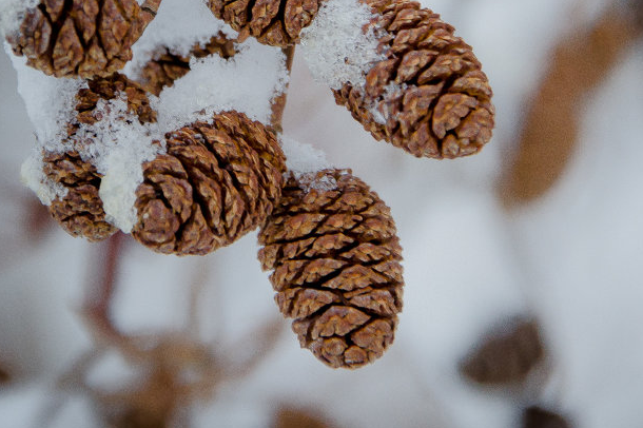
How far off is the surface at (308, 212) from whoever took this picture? 2.9 in
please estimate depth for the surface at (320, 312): 2.8 in
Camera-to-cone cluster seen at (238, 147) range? 2.7 in
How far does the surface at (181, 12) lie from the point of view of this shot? 3.1 in
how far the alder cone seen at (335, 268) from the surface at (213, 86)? 0.8 in
